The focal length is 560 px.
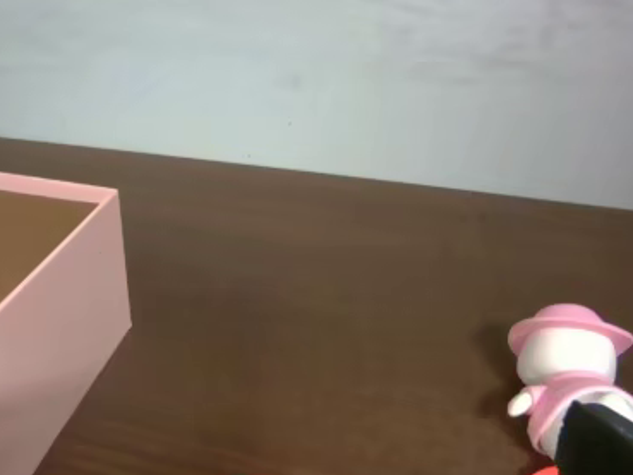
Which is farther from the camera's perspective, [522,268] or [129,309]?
[522,268]

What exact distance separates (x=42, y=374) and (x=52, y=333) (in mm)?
21

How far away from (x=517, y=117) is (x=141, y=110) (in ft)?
1.295

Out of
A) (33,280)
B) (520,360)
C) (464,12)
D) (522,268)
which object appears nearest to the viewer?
(33,280)

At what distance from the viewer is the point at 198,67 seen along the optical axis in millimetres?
587

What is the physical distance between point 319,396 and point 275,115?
355 millimetres

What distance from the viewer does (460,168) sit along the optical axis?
0.619 metres

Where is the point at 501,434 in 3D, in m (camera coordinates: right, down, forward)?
(0.104, 0.113, 0.331)

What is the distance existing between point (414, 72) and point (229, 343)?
1.139ft

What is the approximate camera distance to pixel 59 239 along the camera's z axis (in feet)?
1.100

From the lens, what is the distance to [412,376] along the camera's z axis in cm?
36.4

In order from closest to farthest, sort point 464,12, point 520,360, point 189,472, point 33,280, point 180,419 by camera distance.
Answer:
point 33,280
point 189,472
point 180,419
point 520,360
point 464,12

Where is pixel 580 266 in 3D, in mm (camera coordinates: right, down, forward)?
(222, 26, 509)

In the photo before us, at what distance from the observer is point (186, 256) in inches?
17.98

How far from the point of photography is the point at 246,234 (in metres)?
0.499

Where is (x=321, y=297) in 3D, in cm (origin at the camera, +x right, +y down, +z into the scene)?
(0.2, 4.6, 42.8)

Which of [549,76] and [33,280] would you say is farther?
[549,76]

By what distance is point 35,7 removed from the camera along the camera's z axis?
0.566 meters

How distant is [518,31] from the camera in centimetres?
55.2

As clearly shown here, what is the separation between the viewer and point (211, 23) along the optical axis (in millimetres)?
564

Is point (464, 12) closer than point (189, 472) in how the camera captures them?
No

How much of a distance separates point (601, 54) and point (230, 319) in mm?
424

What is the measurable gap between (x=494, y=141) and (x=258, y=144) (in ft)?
0.806
